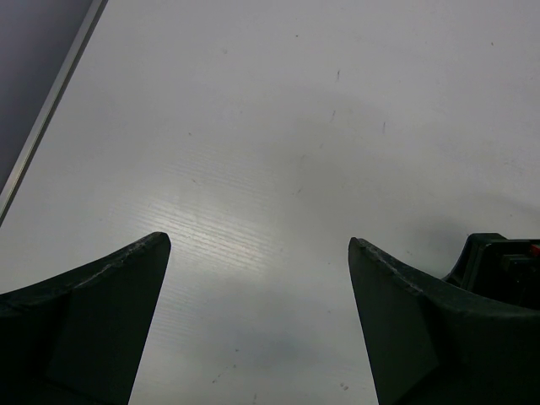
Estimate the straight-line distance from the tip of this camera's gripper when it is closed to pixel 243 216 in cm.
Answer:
21.7

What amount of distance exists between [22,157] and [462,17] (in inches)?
23.00

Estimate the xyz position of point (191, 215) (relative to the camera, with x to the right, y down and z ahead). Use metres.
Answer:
(-0.084, 0.011, 0.359)

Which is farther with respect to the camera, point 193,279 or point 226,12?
point 226,12

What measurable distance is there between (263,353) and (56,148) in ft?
1.022

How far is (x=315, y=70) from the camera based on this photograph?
0.410 m

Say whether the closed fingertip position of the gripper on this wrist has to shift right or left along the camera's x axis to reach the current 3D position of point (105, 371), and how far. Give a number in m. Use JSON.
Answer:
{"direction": "left", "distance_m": 0.042}

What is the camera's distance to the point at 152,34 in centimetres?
39.7

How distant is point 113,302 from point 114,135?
1.033 ft

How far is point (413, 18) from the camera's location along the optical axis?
0.441 metres

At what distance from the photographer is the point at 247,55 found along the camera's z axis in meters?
0.404

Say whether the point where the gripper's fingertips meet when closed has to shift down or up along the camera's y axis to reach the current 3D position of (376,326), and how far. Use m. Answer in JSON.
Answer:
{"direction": "down", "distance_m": 0.023}

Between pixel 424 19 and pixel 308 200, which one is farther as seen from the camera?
pixel 424 19

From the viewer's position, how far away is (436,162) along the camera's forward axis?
402mm

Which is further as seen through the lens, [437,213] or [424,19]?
[424,19]

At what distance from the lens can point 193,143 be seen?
1.231ft

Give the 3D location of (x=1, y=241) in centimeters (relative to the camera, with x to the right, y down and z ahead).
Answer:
(-27.4, 3.7, 33.4)

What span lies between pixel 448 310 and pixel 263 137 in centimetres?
33.7

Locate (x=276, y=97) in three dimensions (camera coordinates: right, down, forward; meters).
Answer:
(0.008, -0.130, 0.397)

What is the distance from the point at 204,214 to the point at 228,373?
0.539 ft

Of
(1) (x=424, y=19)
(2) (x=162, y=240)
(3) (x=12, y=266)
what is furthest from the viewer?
(1) (x=424, y=19)

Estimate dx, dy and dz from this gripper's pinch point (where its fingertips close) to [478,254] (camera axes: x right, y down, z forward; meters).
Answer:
(0.139, 0.014, 0.059)

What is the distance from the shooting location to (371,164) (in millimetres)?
392

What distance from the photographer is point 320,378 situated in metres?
0.340

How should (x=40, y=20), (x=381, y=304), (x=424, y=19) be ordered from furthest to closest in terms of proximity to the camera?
(x=424, y=19), (x=40, y=20), (x=381, y=304)

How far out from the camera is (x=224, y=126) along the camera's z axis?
0.383 meters

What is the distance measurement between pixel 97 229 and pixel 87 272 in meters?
0.281
